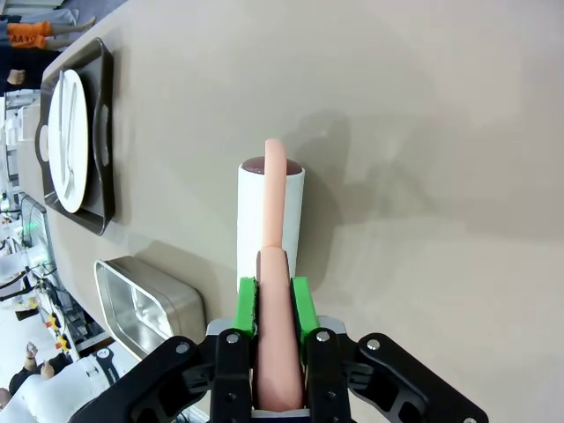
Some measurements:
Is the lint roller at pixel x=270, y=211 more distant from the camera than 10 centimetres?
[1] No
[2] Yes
2
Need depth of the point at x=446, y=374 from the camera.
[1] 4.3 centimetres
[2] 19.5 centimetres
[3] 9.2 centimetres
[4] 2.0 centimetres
2
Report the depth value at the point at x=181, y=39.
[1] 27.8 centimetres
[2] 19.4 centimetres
1
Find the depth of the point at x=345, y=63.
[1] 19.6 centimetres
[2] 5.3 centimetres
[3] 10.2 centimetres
1
